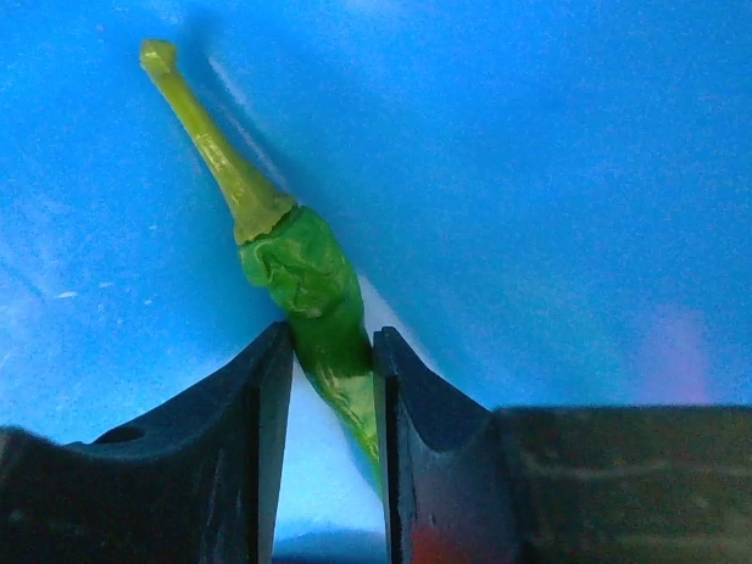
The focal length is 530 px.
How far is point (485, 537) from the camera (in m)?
0.038
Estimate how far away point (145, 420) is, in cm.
8.2
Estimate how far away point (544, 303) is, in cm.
17.3
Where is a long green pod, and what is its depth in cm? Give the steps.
Position in the image: (311, 282)
Edge pixels: (245, 273), (328, 224)
Size in pixels = √((328 - 245)² + (273 - 224)²) = 96 px
Physical size ≈ 2.4 cm
Depth = focal length · physical size / size in pixels = 530 · 2.4 / 96 = 13.2 cm
